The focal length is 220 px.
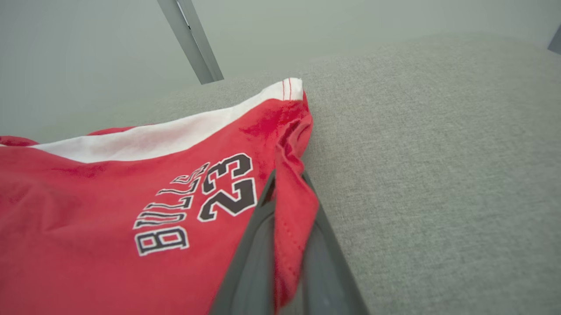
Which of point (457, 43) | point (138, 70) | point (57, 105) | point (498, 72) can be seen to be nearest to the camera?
point (498, 72)

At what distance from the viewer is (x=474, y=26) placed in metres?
0.505

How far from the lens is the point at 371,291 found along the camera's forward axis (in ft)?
0.313

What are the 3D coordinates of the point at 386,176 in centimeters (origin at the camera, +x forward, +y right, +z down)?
(13.2, 6.4, 1.2)

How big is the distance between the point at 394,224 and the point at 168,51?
651mm

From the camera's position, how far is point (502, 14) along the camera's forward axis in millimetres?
482

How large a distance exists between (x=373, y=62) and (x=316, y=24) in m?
0.339

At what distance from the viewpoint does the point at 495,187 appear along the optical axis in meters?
0.113

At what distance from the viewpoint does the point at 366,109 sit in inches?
7.13

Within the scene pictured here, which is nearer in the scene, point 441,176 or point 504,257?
point 504,257

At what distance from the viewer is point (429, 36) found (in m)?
0.265

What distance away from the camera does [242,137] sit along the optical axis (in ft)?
0.448

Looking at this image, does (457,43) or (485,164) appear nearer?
(485,164)

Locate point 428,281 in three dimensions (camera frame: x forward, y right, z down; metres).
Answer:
(0.093, 0.065, 0.055)

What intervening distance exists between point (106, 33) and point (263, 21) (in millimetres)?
399

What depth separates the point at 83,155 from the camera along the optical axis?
0.173 metres

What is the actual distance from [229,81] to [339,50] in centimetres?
37.4
